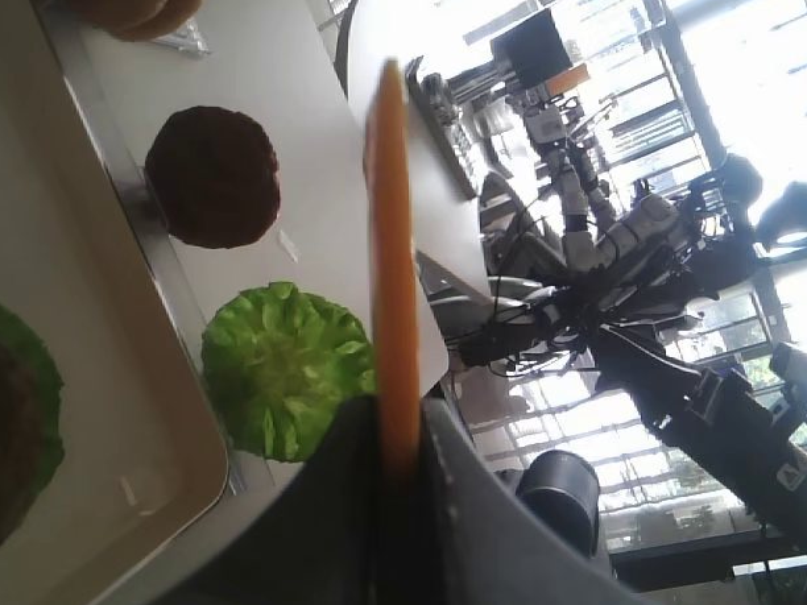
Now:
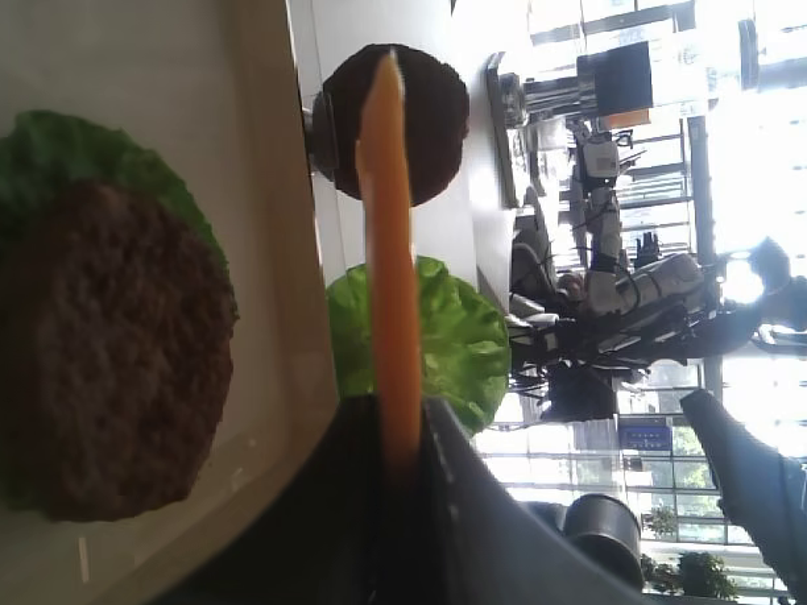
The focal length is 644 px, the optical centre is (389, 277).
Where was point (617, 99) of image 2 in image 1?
[538, 68]
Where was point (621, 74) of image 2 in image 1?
[533, 45]
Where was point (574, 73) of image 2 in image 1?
[491, 56]
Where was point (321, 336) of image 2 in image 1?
[187, 378]
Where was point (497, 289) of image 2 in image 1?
[469, 278]
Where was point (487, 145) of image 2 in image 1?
[425, 148]
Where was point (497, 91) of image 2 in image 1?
[422, 95]
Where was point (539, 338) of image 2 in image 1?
[540, 313]
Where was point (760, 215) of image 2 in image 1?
[755, 130]
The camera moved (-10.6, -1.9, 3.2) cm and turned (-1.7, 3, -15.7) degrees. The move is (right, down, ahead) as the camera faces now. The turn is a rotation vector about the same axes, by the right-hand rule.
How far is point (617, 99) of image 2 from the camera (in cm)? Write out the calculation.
Same point in image 1: (538, 68)
Lens distortion: small
With the camera's turn undone = (538, 68) rotated by (1.7, -3, 15.7) degrees = (558, 93)
Parallax in x = 558 - 617 = -59 px
Pixels from centre = 558 - 389 = 169 px
Depth = (focal length * move right - pixels from centre * move ahead) / parallax = (644 * (-10.6) - 169 * 3.2) / (-59) = (-6826.4 - 540.8) / (-59) = -7367.2 / (-59) = 124.9 cm
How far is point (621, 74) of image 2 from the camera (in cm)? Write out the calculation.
Same point in image 1: (533, 45)
Lens distortion: small
With the camera's turn undone = (533, 45) rotated by (1.7, -3, 15.7) degrees = (559, 70)
Parallax in x = 559 - 621 = -62 px
Pixels from centre = 559 - 389 = 170 px
Depth = (focal length * move right - pixels from centre * move ahead) / parallax = (644 * (-10.6) - 170 * 3.2) / (-62) = (-6826.4 - 544) / (-62) = -7370.4 / (-62) = 118.9 cm
